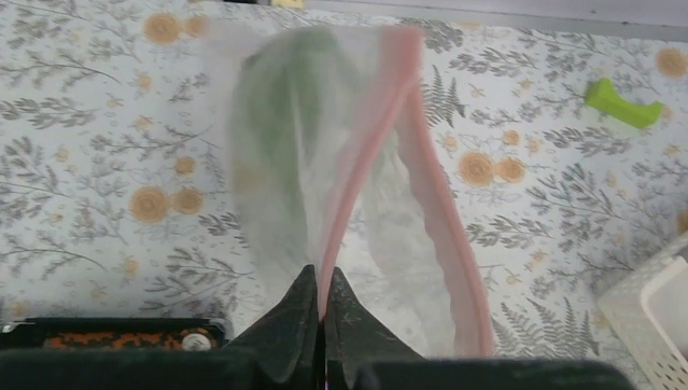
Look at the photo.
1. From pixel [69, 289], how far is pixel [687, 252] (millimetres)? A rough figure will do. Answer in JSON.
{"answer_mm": 606}
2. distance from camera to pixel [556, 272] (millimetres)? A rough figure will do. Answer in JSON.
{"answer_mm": 513}
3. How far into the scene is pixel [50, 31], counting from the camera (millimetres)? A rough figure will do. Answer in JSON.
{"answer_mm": 509}
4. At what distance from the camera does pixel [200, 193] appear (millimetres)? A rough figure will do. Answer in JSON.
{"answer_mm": 488}
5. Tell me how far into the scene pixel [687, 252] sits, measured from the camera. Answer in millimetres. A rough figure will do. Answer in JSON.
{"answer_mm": 445}
